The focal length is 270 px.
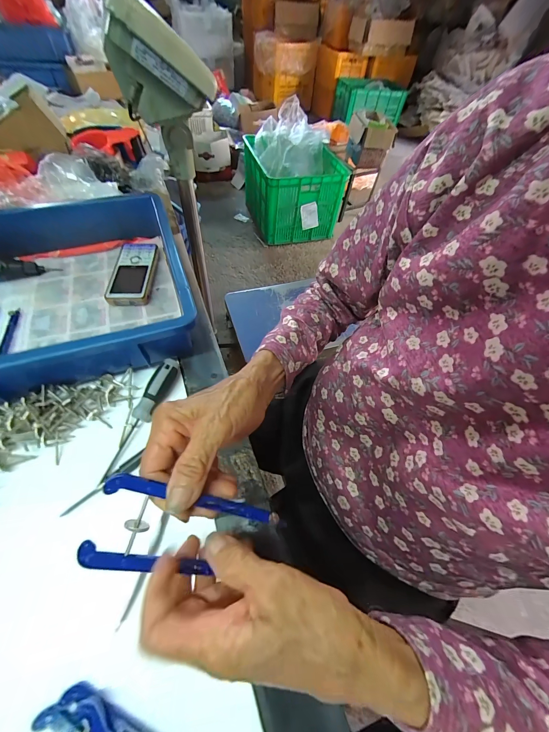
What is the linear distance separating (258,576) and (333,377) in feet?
0.641

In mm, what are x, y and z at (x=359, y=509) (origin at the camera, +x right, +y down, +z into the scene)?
(85, 143, 269)

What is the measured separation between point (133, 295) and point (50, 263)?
0.176 metres

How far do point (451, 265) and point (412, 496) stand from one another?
0.573ft

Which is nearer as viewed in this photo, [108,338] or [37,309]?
[108,338]

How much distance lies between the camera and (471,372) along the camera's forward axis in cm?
16.2

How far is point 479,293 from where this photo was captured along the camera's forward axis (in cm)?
16.1

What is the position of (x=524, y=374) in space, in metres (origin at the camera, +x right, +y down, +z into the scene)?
(0.129, 0.004, 0.139)

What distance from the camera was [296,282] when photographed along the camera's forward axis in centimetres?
130.7

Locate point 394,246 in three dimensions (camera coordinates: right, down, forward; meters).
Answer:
(0.098, -0.097, 0.219)

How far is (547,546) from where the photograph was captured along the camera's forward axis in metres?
0.142

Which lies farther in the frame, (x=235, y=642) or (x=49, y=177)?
(x=49, y=177)

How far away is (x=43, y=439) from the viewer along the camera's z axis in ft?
0.906

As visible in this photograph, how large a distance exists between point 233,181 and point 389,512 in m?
2.753

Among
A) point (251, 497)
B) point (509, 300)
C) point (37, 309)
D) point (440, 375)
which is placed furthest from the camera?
point (37, 309)

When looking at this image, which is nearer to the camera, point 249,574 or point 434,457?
point 249,574

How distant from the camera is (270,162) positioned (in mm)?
1763

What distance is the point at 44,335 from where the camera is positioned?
35.2 centimetres

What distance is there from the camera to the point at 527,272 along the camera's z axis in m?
0.139

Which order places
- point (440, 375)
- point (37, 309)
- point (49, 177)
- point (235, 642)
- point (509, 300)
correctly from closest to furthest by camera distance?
1. point (235, 642)
2. point (509, 300)
3. point (440, 375)
4. point (37, 309)
5. point (49, 177)

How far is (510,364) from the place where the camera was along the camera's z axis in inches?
5.62

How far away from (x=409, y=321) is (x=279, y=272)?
1.444m

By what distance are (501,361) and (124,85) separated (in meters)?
0.691
